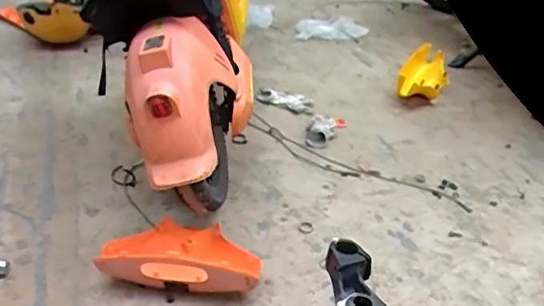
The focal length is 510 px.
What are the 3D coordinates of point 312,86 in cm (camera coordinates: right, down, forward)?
(12.9, -21.0, 161.0)

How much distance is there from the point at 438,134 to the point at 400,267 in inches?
21.62

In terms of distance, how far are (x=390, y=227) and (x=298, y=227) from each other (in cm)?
20.3

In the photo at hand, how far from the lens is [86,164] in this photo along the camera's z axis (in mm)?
1054

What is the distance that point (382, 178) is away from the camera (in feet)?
4.134

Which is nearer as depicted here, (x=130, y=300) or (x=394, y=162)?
(x=130, y=300)

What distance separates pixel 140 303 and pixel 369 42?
4.823 feet

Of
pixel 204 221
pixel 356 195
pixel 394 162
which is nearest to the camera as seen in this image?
pixel 204 221

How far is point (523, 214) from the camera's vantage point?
46.42 inches

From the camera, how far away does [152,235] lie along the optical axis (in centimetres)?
92.0

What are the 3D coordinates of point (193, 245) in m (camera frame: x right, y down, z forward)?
(-0.152, 0.178, 0.975)

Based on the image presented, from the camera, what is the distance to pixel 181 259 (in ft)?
2.814

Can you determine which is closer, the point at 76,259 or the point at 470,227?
the point at 76,259

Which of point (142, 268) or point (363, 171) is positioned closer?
point (142, 268)

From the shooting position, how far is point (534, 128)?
1531 mm

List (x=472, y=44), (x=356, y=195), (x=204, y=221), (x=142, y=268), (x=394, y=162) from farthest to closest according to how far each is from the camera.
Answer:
(x=472, y=44)
(x=394, y=162)
(x=356, y=195)
(x=204, y=221)
(x=142, y=268)

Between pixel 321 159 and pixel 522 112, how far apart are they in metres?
0.749

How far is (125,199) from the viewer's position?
106.8 cm

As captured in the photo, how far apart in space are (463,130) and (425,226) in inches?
18.94

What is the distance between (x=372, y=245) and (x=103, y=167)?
59.3 centimetres

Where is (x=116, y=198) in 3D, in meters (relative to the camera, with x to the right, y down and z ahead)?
(-0.326, 0.095, 1.059)

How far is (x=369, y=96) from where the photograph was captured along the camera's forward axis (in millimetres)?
1593

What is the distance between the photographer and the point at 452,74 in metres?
1.797
